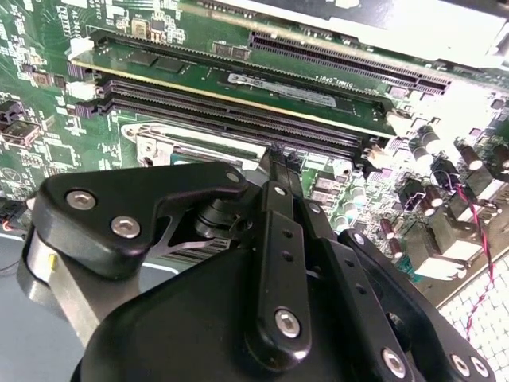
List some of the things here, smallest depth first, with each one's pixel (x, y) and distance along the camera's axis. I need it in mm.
green RAM module: [156, 64], 131 mm
black memory slot: [100, 37], 135 mm
black memory slot: [393, 75], 136 mm
green motherboard: [86, 85], 145 mm
red and black wire: [483, 235], 154 mm
cylindrical capacitor: [430, 141], 157 mm
cylindrical capacitor: [472, 161], 157 mm
cylindrical capacitor: [501, 152], 159 mm
black memory slot: [246, 114], 161 mm
cylindrical capacitor: [423, 159], 163 mm
black memory slot: [220, 126], 167 mm
cylindrical capacitor: [433, 196], 177 mm
cylindrical capacitor: [427, 208], 181 mm
cylindrical capacitor: [359, 196], 184 mm
cylindrical capacitor: [350, 208], 192 mm
cylindrical capacitor: [386, 226], 201 mm
cylindrical capacitor: [340, 224], 202 mm
cylindrical capacitor: [395, 248], 211 mm

